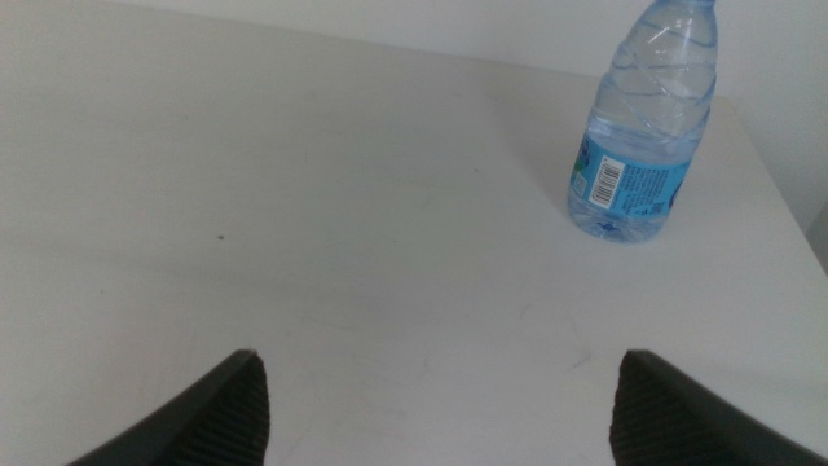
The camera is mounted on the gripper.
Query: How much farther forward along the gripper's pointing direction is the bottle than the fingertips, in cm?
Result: 22.6
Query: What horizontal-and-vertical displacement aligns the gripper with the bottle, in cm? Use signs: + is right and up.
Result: [+12.3, +2.3]
